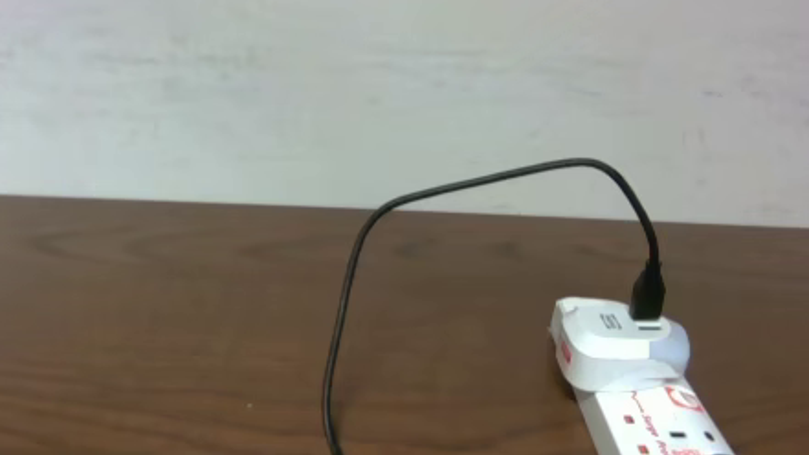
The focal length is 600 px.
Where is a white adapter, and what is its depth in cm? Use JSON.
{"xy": [622, 356], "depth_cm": 32.6}
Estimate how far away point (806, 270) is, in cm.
51.2
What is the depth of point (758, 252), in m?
0.54
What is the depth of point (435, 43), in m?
0.53
